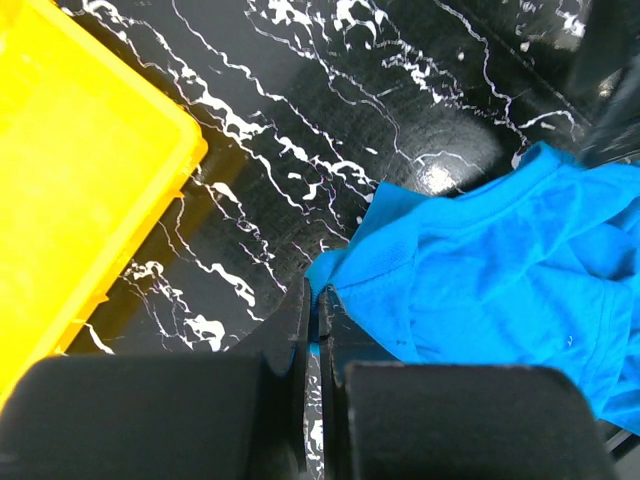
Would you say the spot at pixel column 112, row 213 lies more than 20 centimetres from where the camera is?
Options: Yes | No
Yes

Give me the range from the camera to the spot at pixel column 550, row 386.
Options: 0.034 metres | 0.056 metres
0.034 metres

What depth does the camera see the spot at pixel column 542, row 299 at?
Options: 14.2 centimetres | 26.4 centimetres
26.4 centimetres

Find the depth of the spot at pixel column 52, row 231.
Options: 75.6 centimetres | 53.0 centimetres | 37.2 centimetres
37.2 centimetres

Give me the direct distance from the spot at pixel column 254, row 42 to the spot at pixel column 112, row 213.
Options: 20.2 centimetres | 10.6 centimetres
20.2 centimetres

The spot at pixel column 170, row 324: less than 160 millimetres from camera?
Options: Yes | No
No

